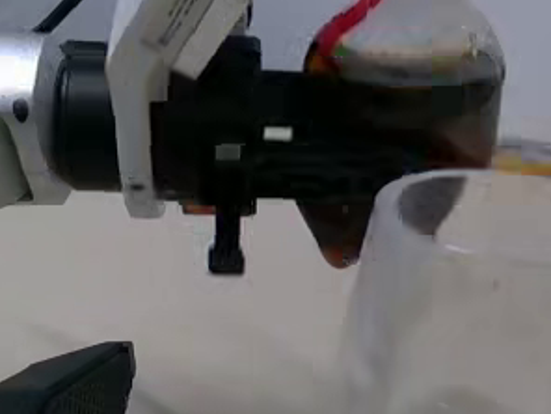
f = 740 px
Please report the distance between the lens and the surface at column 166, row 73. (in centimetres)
24.2 cm

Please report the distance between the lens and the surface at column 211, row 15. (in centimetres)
22.1 cm

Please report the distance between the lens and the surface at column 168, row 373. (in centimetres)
40.3 cm

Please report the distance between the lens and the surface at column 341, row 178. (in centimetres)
25.8 cm

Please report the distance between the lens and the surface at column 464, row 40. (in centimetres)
24.6 cm

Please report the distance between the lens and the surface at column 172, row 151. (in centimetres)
25.9 cm

